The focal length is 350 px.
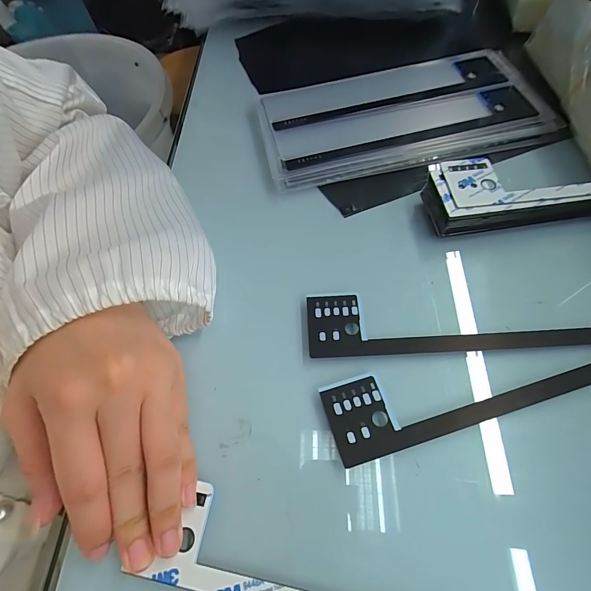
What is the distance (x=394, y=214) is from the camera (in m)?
0.275

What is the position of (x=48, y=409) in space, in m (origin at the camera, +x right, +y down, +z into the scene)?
(-0.108, 0.050, 0.153)

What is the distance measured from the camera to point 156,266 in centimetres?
20.1

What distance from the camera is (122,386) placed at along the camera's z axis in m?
0.162

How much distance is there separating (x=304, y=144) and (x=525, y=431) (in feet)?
0.837

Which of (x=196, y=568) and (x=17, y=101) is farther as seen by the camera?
(x=17, y=101)

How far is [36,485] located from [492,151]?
37.8cm

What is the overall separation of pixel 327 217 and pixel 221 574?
0.232 m

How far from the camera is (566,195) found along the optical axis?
0.785 ft

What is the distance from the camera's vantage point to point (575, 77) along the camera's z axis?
11.13 inches

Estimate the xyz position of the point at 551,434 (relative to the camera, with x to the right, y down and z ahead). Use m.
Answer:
(0.143, 0.078, 0.196)

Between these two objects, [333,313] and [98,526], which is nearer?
[98,526]

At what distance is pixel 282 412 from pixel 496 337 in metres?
0.140

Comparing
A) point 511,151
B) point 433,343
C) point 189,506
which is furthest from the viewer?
point 511,151

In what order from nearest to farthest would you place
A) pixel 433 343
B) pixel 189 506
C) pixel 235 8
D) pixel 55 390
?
pixel 55 390 < pixel 189 506 < pixel 433 343 < pixel 235 8

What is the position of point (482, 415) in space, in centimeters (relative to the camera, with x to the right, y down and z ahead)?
(10.5, 6.8, 19.8)

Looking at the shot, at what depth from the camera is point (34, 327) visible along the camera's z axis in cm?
17.7

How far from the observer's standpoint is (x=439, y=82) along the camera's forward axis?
325mm

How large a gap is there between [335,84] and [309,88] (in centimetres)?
2.5

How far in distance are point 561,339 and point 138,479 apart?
0.825 feet

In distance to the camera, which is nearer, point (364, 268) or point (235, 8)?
point (364, 268)

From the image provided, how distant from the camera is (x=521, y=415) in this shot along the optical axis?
19.8 cm

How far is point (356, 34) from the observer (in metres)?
0.434
